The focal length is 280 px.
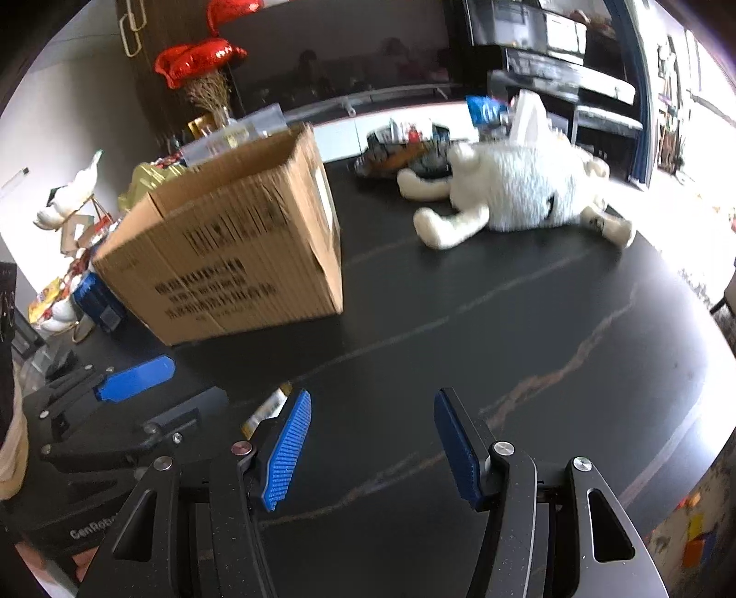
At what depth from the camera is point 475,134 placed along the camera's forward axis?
1.215m

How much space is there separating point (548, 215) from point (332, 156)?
123.3cm

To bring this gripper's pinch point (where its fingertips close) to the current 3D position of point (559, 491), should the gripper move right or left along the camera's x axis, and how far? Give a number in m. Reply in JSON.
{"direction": "right", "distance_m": 0.056}

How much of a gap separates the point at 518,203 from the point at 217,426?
39.0cm

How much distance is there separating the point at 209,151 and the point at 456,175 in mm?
422

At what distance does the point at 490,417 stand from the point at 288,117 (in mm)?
1700

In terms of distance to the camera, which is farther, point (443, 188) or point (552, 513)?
point (443, 188)

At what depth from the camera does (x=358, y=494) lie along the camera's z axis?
6.66 inches

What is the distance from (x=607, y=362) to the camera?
18.8 centimetres

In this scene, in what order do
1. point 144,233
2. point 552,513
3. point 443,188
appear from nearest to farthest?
point 552,513 < point 144,233 < point 443,188

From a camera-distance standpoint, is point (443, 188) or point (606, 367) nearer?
point (606, 367)

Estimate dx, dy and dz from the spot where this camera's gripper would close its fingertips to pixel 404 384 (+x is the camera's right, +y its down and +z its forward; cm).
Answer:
(2.4, 1.7, 8.9)

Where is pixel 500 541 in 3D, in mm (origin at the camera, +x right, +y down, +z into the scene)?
(28, 48, 42)

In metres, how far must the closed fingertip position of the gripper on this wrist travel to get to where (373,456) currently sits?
0.085

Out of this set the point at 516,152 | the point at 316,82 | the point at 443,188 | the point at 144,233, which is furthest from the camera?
the point at 316,82

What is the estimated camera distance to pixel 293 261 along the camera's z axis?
0.219 metres

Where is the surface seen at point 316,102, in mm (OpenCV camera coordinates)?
(-311, -1193, 1224)

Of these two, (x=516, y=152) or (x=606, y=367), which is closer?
(x=606, y=367)

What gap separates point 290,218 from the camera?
7.46 inches

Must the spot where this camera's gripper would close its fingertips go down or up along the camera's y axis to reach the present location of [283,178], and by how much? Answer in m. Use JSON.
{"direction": "up", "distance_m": 0.128}

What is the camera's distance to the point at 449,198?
38.3 centimetres

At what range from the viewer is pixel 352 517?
0.159 meters

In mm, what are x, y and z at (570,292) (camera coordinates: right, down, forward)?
(207, -25, 243)

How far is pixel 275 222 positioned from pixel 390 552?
0.244m

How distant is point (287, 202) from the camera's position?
0.588ft

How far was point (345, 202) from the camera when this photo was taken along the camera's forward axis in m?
0.423

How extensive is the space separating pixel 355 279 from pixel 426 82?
5.309 feet
